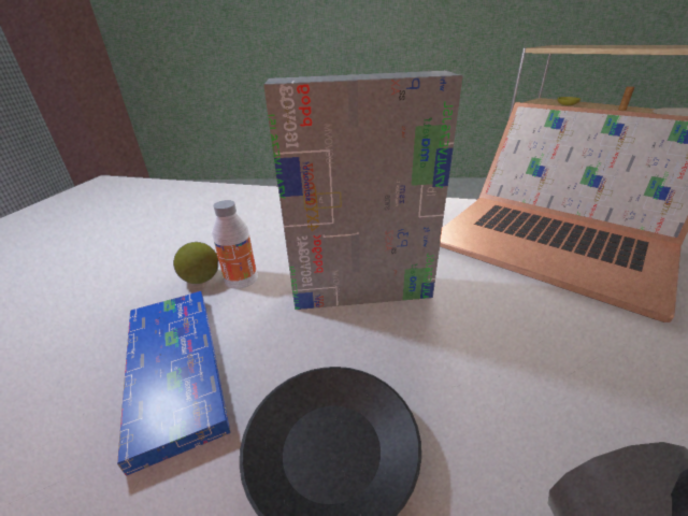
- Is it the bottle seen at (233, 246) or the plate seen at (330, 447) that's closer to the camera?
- the plate
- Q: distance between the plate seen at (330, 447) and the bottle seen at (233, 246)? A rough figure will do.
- 30 cm
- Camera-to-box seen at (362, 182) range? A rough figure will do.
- 41 cm
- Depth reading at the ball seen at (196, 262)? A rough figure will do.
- 52 cm
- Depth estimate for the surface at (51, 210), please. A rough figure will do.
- 83 cm
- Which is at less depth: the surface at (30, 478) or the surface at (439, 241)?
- the surface at (30, 478)
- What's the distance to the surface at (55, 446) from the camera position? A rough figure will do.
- 34 cm
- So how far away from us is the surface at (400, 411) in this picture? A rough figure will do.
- 34 cm
